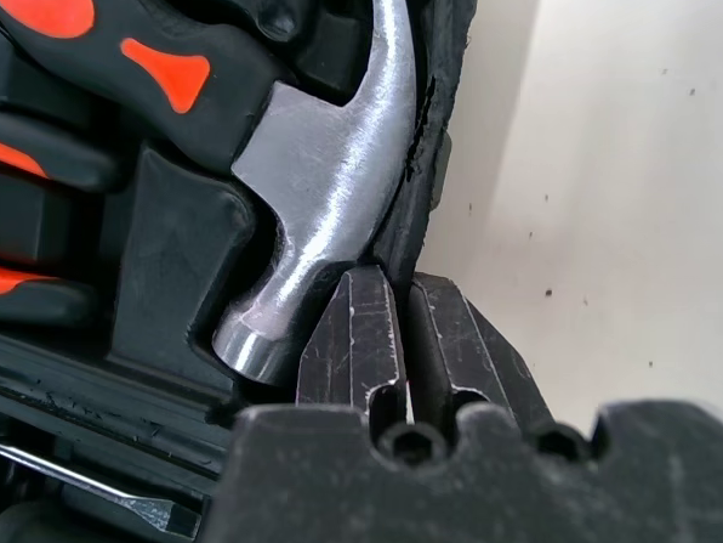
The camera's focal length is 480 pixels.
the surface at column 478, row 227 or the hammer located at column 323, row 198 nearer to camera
I'd say the hammer located at column 323, row 198.
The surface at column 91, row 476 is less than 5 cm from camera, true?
no
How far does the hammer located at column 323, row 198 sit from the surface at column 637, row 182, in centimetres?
Approximately 10 cm.
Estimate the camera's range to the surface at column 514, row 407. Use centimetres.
6 cm.
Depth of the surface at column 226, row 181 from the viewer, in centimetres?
I'd estimate 11 cm.
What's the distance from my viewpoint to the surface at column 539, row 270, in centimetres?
Around 15 cm.
